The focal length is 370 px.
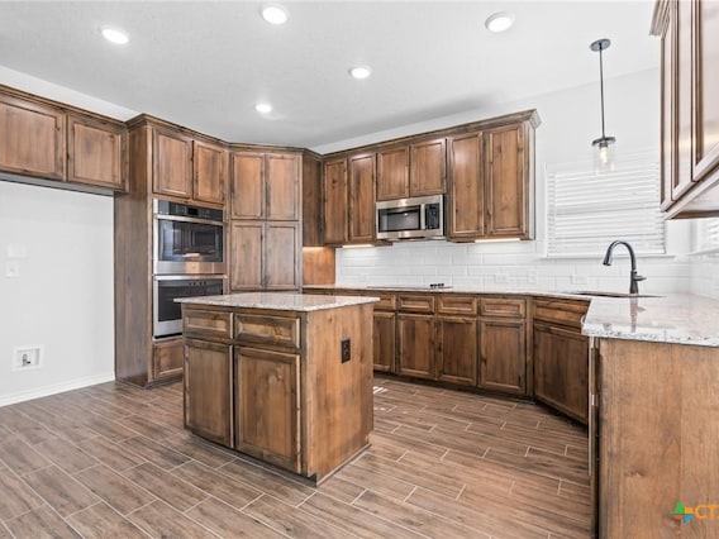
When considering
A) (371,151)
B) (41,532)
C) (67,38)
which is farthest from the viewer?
(371,151)

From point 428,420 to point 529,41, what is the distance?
2991 mm

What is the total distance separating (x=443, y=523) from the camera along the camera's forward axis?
163cm

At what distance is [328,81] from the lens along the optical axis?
3.43m

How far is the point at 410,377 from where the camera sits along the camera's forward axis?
3734 millimetres

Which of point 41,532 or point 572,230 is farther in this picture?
point 572,230

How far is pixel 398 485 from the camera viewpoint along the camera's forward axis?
1931 millimetres

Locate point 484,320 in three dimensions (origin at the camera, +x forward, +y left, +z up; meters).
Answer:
(3.32, -1.14, -0.47)

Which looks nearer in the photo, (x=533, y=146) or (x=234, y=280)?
(x=533, y=146)

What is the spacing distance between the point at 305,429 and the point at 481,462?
1.06m

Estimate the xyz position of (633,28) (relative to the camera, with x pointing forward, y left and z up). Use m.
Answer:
(2.59, -1.99, 1.75)

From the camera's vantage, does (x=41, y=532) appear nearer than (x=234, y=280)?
Yes

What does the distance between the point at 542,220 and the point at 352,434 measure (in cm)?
277

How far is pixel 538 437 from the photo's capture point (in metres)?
2.46

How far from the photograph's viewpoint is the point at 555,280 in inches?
139

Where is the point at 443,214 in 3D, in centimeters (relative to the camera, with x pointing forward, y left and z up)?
(386, -90, 58)

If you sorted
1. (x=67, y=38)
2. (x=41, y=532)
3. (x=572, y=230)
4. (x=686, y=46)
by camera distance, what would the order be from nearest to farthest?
(x=686, y=46) < (x=41, y=532) < (x=67, y=38) < (x=572, y=230)

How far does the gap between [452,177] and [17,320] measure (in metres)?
4.30

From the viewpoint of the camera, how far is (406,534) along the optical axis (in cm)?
157

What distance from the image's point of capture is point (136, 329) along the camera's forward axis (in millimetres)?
3781

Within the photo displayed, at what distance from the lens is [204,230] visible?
417 cm

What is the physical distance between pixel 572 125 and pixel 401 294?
7.67 feet

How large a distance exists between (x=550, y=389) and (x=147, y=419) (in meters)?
3.17
